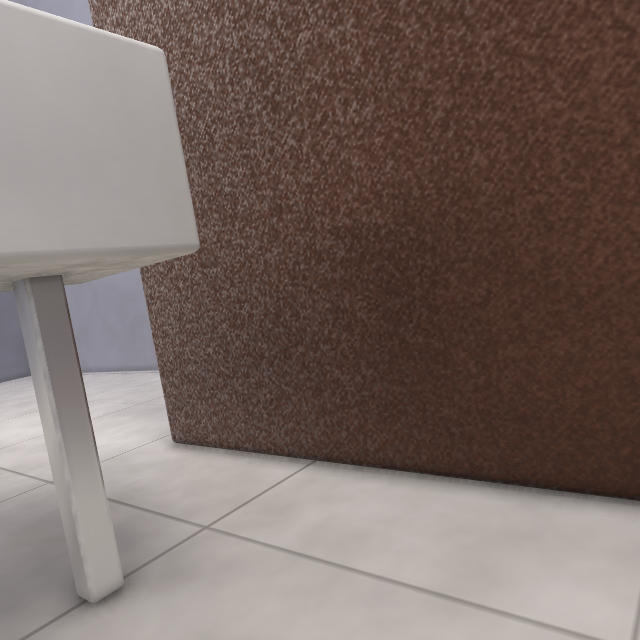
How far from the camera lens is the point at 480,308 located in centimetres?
63.4

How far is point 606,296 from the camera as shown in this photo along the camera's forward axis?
54.5 cm

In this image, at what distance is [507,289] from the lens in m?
0.609

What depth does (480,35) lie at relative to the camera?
22.92 inches

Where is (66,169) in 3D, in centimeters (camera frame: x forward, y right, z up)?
(43.3, -22.2, 13.2)

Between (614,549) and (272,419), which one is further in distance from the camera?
(272,419)

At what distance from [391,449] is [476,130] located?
462mm

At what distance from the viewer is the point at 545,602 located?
1.407 feet

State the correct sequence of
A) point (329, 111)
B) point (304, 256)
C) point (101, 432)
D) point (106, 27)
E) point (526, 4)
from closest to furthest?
point (526, 4)
point (329, 111)
point (304, 256)
point (106, 27)
point (101, 432)

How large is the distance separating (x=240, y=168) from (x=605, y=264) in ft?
1.920

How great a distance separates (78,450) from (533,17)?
0.689 m

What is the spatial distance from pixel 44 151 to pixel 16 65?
0.070 meters

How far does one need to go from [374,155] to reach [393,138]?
0.036m

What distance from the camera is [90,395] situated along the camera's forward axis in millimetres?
2087

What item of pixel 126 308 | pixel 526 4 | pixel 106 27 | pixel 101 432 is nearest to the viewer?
pixel 526 4

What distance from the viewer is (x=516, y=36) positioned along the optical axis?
559 millimetres

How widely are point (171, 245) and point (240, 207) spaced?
38.1 cm

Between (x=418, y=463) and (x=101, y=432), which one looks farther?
(x=101, y=432)

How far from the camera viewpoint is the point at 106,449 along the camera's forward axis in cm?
117.6

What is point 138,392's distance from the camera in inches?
76.91

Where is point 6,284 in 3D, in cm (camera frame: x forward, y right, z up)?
(54.5, -34.6, 3.9)

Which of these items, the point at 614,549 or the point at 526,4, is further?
the point at 526,4

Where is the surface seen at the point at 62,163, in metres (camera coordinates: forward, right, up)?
(0.430, -0.224, 0.136)
